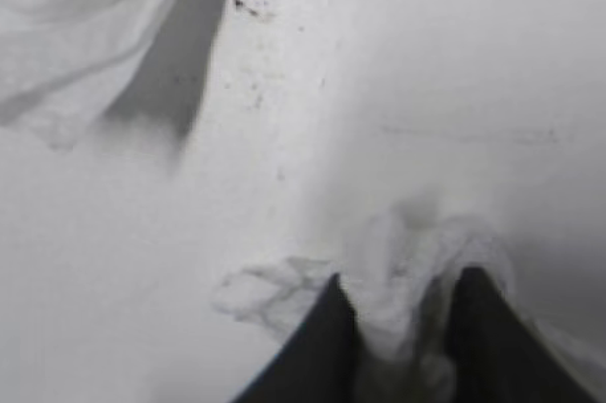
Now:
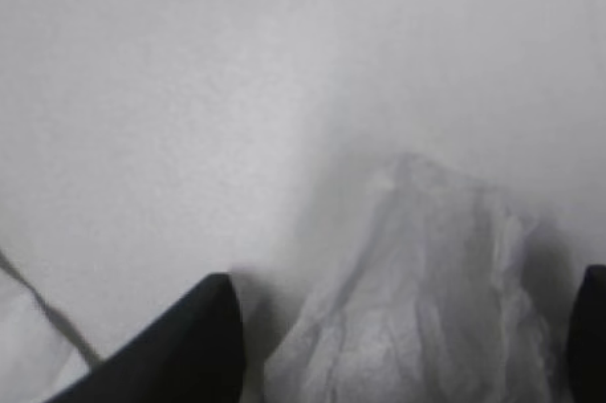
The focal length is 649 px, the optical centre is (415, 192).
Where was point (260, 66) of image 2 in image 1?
out of view
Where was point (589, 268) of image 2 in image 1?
on the gripper
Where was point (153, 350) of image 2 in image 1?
on the gripper
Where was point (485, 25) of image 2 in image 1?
out of view
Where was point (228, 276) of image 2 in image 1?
on the gripper
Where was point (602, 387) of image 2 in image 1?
on the gripper
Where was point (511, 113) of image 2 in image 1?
out of view
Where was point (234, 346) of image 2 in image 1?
on the gripper
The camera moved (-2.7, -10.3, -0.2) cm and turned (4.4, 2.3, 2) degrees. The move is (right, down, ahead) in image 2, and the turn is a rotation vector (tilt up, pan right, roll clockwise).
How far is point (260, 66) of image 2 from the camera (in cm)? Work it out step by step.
In image 1: out of view, so can't triangulate
Estimated depth ≈ 11.9 cm
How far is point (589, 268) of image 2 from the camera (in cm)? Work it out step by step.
In image 1: it moves with the camera, so can't triangulate
Estimated depth ≈ 11.9 cm
